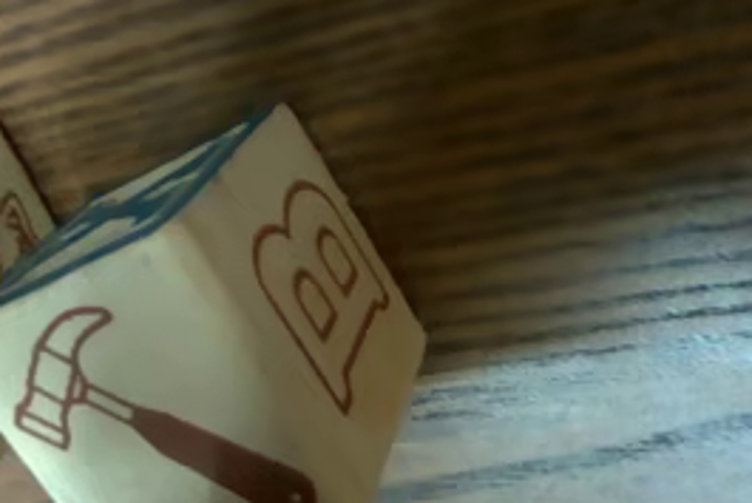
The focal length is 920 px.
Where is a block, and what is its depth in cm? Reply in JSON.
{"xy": [183, 353], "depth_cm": 7.3}
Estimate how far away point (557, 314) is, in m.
0.095
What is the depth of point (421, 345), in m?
0.099
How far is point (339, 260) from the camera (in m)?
0.090
